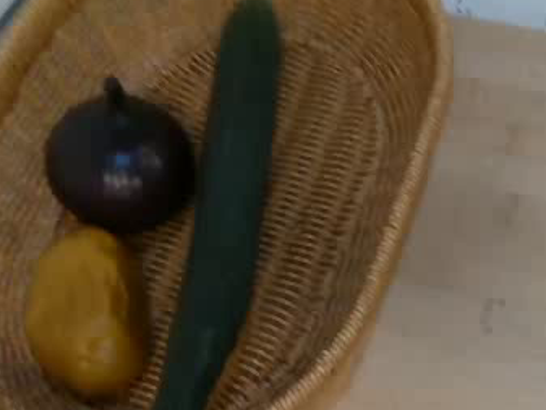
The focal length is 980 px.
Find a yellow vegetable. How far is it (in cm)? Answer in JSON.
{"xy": [86, 303], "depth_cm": 51.3}
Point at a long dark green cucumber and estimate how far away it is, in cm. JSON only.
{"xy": [216, 295], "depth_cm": 48.5}
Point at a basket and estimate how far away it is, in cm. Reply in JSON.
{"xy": [140, 7], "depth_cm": 62.2}
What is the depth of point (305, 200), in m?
0.58
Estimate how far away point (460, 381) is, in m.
0.52
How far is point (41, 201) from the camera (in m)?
0.60
